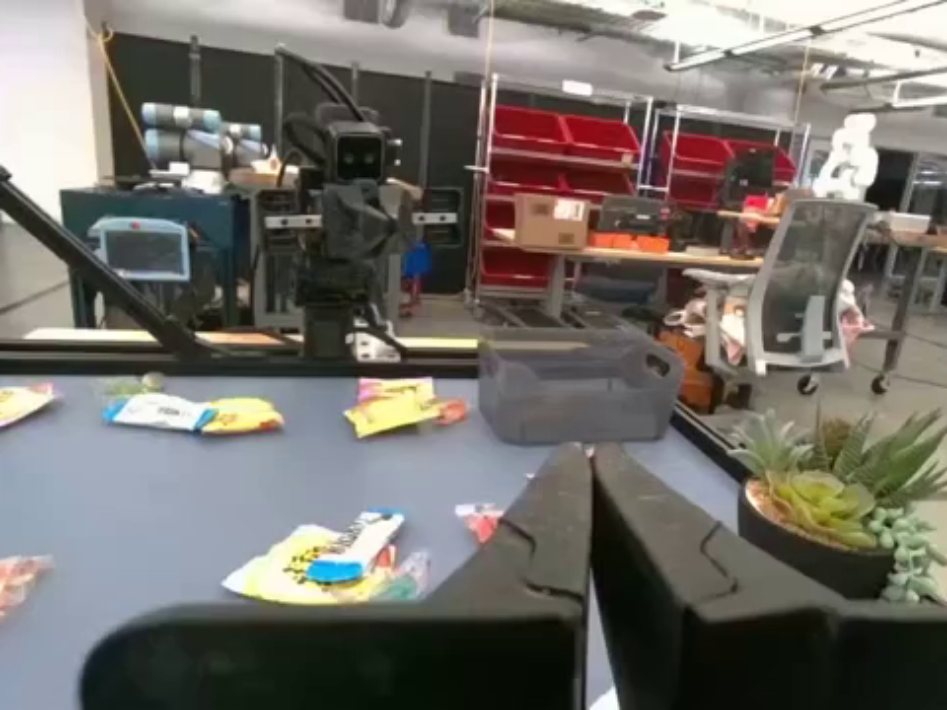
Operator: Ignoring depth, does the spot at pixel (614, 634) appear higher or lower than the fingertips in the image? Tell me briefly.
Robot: In the image, the spot at pixel (614, 634) appears lower than the fingertips.
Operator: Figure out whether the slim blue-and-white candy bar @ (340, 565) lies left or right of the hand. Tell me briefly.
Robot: left
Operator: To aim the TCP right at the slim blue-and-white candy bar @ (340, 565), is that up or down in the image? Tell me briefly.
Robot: Down from the camera's view.
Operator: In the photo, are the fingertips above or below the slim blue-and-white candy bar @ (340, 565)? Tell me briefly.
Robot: The fingertips appear above the slim blue-and-white candy bar @ (340, 565) in the photo.
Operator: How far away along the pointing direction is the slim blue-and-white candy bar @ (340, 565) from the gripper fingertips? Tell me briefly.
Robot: The slim blue-and-white candy bar @ (340, 565) is 20.8 centimeters ahead.
